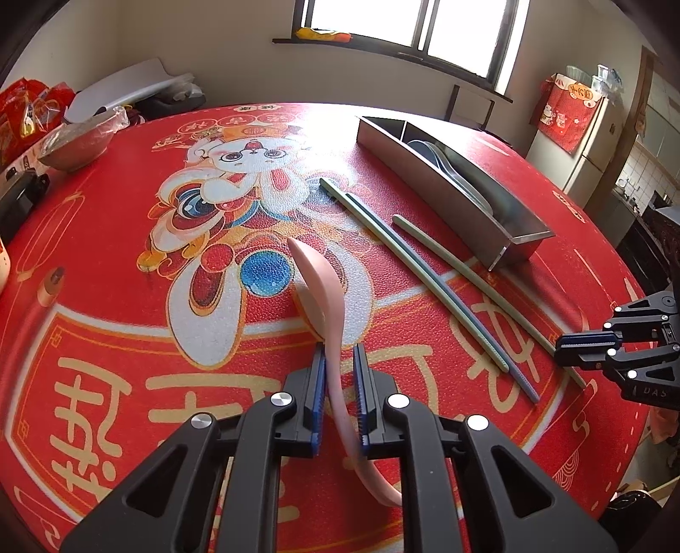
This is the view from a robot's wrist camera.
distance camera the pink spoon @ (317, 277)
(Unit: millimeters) 132 mm
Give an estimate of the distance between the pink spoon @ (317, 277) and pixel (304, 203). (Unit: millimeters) 110 mm
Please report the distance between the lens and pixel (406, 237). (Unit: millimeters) 208 mm
